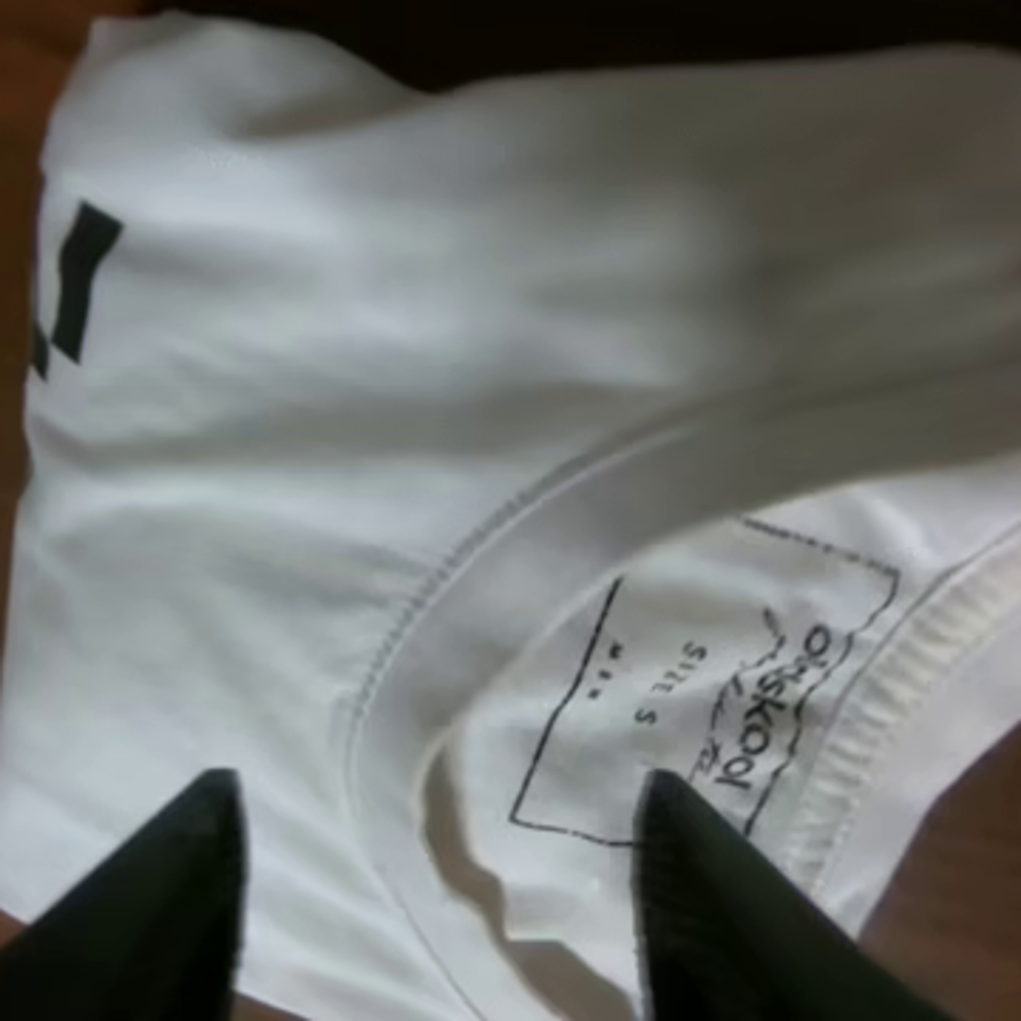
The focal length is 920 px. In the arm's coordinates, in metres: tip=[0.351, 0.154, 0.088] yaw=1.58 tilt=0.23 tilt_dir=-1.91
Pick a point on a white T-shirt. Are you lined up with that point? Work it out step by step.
White T-shirt: at (667, 421)
Going straight down, the gripper lands at: (515, 624)
Gap right in the picture ≈ 0.019 m
Gap up in the picture ≈ 0.031 m
Picture right, in the arm's axes = (cos(yaw), sin(yaw)) = (cos(1.58), sin(1.58)) = (-0.009, 1.000)
Picture up, in the arm's axes = (-sin(yaw), cos(yaw)) = (-1.000, -0.009)
Move = gap right × picture right + gap up × picture up = 0.019 × (-0.009, 1.000) + 0.031 × (-1.000, -0.009) = (-0.031, 0.019) m
New position = tip + move = (0.351, 0.154) + (-0.031, 0.019) = (0.320, 0.173) m
Length of the move = √((-0.031)² + 0.019²) = 0.036 m
Lined up (within 0.02 m)? 0.036 ≥ 0.02, so no
